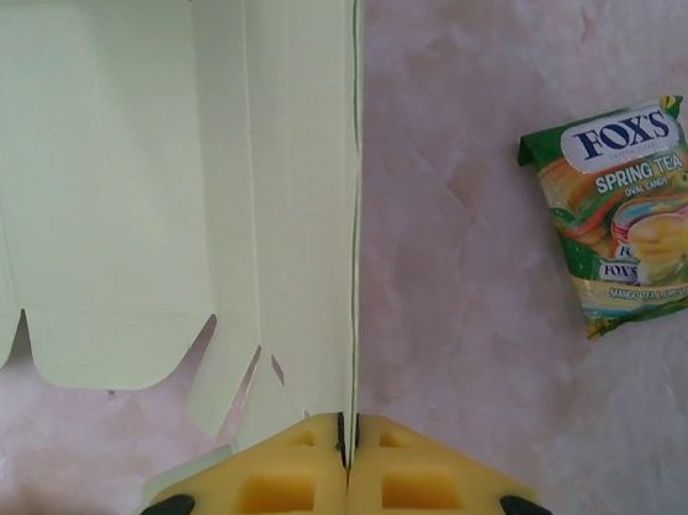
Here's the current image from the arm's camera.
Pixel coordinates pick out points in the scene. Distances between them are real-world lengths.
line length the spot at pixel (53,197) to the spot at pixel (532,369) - 30 cm
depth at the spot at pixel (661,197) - 32 cm
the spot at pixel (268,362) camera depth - 20 cm
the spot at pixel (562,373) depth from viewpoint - 33 cm
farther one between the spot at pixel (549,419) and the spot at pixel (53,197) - the spot at pixel (549,419)
